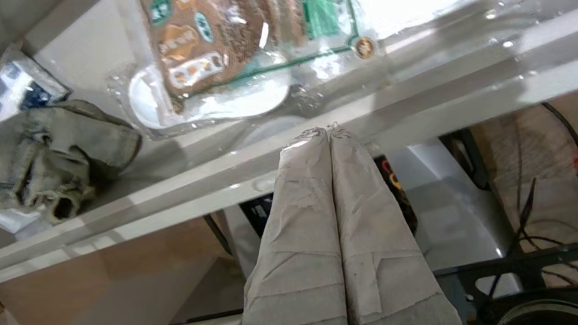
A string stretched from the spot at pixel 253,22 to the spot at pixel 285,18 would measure 3.7 centimeters.
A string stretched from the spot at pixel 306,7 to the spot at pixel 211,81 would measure 14.9 centimeters.
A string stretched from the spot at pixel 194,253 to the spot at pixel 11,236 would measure 55.4 centimeters.
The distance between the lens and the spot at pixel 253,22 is 45.4 centimeters.
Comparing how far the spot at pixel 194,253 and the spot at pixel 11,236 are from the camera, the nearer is the spot at pixel 11,236.
